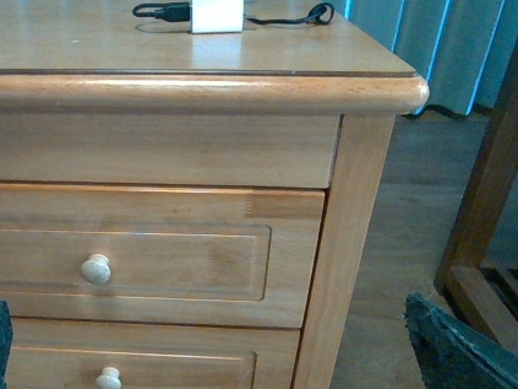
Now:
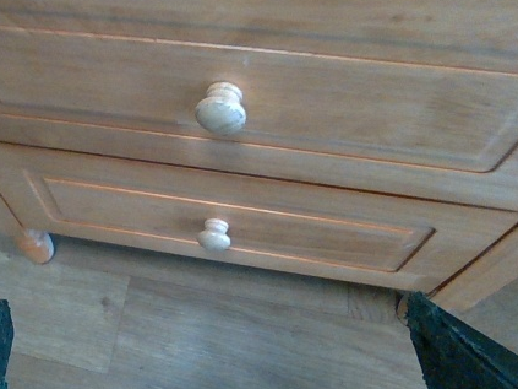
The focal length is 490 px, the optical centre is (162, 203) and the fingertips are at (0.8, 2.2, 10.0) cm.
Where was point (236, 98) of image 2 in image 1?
[104, 261]
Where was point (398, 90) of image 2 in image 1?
[190, 250]
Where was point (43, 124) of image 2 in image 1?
out of view
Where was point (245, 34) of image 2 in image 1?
[104, 224]
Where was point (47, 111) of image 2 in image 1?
out of view
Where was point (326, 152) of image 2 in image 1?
[166, 297]
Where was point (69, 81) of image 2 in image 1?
[5, 261]
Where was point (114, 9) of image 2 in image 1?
[33, 214]
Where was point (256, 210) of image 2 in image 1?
[135, 354]
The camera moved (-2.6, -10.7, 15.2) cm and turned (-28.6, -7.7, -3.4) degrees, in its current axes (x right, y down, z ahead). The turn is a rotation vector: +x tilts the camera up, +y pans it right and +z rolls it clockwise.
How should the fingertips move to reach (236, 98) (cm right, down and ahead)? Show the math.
Match in image 1: (104, 261)
Lens distortion: small
Without the rotation = (104, 261) rotated by (28.6, 7.7, 3.4) degrees = (174, 5)
Parallax in y = 5 - 98 = -93 px
Pixels from centre = 5 - 203 = -198 px
Depth = (focal length · move down - pixels from centre · move ahead) / parallax = (490 · (-10.7) - (-198) · 15.2) / (-93) = (-5243 - (-3009.6)) / (-93) = -2233.4 / (-93) = 24.0 cm
Right of the camera = (x - centre x) · depth / focal length = (236 - 162) · 24.0 / 490 = 3.6 cm
Down from the camera = (y - centre y) · depth / focal length = (98 - 203) · 24.0 / 490 = -5.1 cm
Offset = (right, down, depth) - fingertips = (3.6, -5.1, 24.0) - (0.8, 2.2, 10.0) = (2.8, -7.3, 14.0) cm
Would the fingertips close on that exact spot? no
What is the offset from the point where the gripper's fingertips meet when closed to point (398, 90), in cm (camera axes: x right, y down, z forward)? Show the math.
Match in image 1: (190, 250)
Lens distortion: small
Without the rotation = (190, 250) rotated by (28.6, 7.7, 3.4) degrees = (268, -4)
Parallax in x = 268 - 398 = -130 px
Pixels from centre = 268 - 162 = 106 px
Depth = (focal length · move right - pixels from centre · move ahead) / parallax = (490 · (-2.6) - 106 · 15.2) / (-130) = (-1274 - 1611.2) / (-130) = -2885.2 / (-130) = 22.2 cm
Right of the camera = (x - centre x) · depth / focal length = (398 - 162) · 22.2 / 490 = 10.7 cm
Down from the camera = (y - centre y) · depth / focal length = (90 - 203) · 22.2 / 490 = -5.1 cm
Offset = (right, down, depth) - fingertips = (10.7, -5.1, 22.2) - (0.8, 2.2, 10.0) = (9.9, -7.3, 12.2) cm
Would the fingertips close on that exact spot? no
